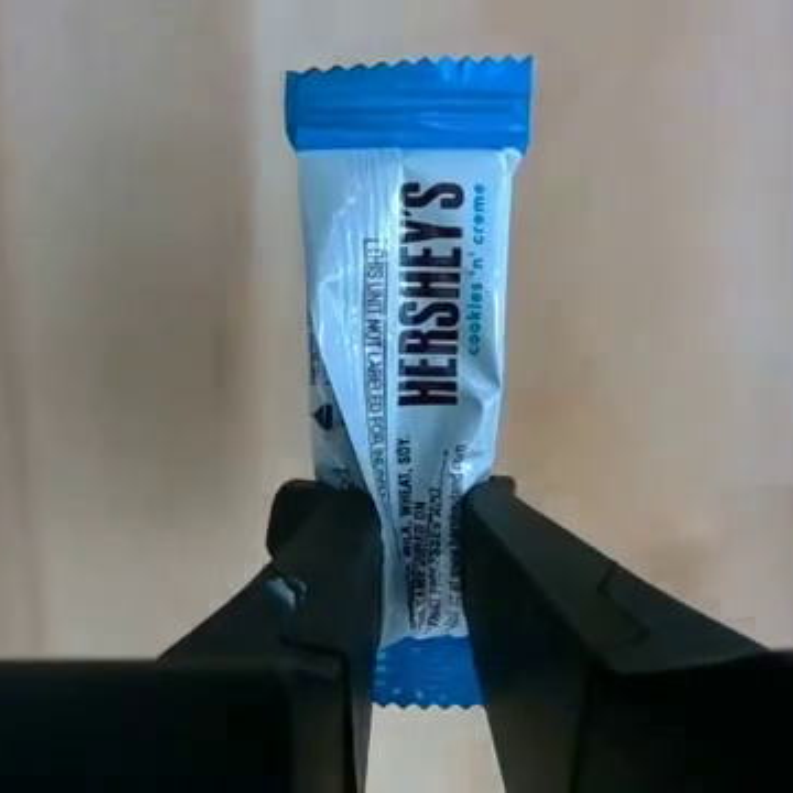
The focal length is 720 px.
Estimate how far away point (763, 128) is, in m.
0.133
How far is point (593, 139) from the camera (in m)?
0.131
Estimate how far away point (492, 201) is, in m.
0.090
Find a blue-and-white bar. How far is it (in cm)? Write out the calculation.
Pixel: (406, 331)
Opposite edges: (408, 60), (408, 705)
Size in the image = 705 - 60 = 645 px
Physical size ≈ 8.4 cm
Distance from the camera = focal length × physical size / size in the image = 720 × 8.4 / 645 = 9.4 cm
